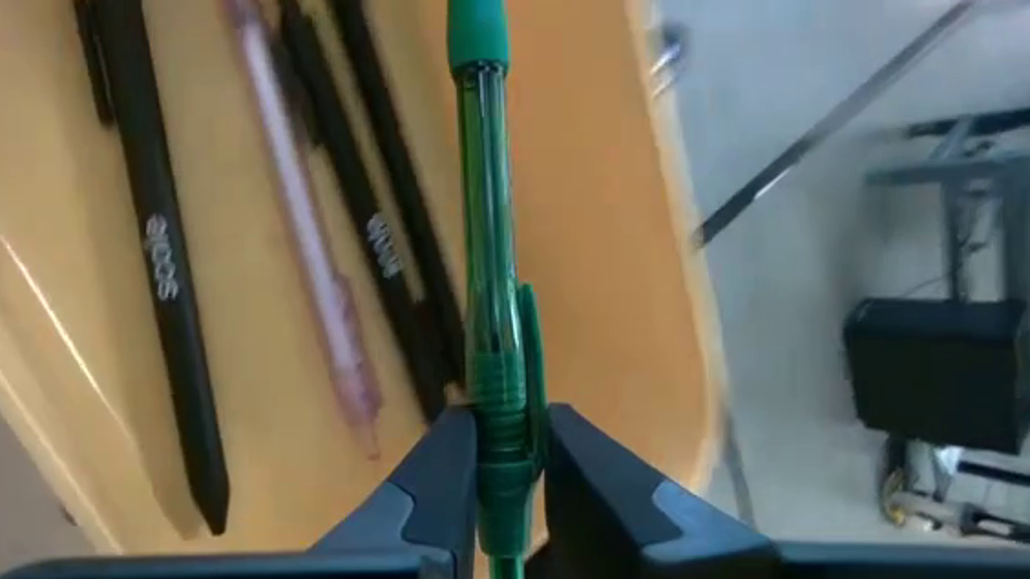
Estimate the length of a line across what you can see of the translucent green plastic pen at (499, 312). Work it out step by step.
Actual span ≈ 1.3 cm
Endpoints: (467, 315), (536, 309)
Span in the image = √((536 - 467)² + (315 - 309)²) = 69 px
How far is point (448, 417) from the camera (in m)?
0.100
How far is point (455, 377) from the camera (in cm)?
20.8
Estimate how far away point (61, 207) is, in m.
0.137
